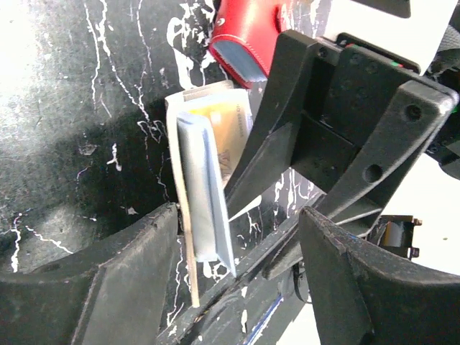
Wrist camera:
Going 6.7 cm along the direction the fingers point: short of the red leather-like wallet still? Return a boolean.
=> True
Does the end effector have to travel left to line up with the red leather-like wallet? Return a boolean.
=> False
